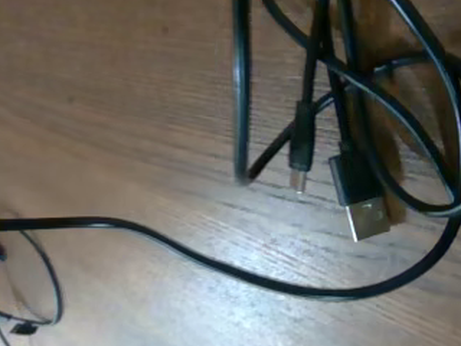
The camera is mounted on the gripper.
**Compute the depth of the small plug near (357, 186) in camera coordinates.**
15.0 centimetres.

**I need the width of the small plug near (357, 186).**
1.4 centimetres.

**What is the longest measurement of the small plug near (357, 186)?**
3.2 centimetres.

